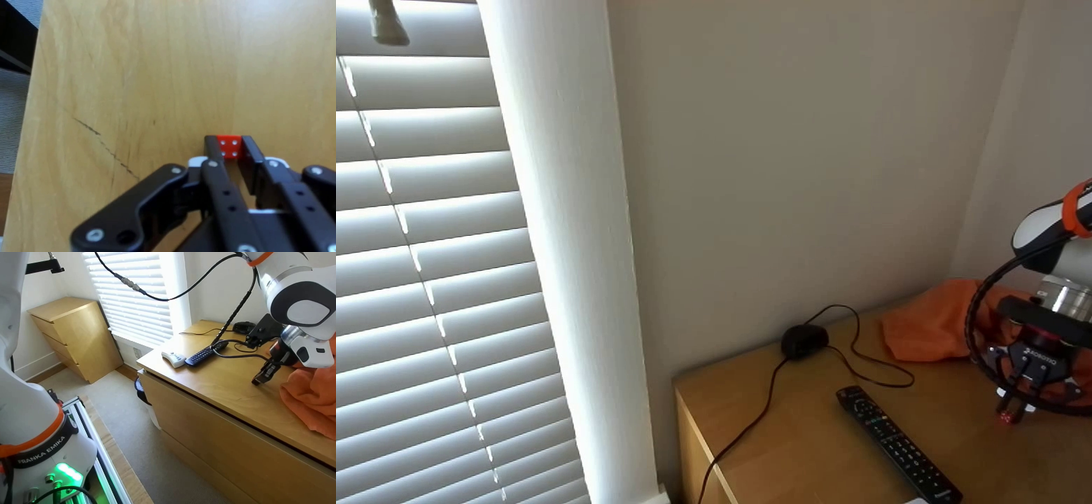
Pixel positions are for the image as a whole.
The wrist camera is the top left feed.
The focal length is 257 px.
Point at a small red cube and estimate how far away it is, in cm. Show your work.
Location: (230, 148)
Edges: (229, 135), (229, 158)
Span in pixels = 158 − 135 = 23 px
Actual span ≈ 1.5 cm
Distance = focal length × actual span / span in pixels = 257 × 1.5 / 23 = 16.8 cm
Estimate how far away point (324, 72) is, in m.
0.183
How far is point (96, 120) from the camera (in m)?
0.178
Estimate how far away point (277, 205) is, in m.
0.104
